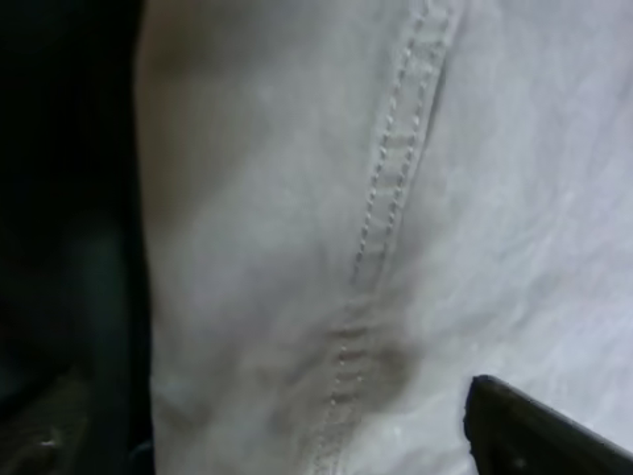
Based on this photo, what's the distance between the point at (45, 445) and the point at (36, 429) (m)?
Around 0.007 m.
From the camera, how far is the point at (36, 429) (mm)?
It's about 71 mm away.
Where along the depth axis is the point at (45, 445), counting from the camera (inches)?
I'd say 3.0 in.
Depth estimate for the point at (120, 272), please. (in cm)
The depth is 9.9 cm.
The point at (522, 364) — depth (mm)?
Somewhere near 147 mm.
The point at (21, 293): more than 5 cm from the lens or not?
Yes.
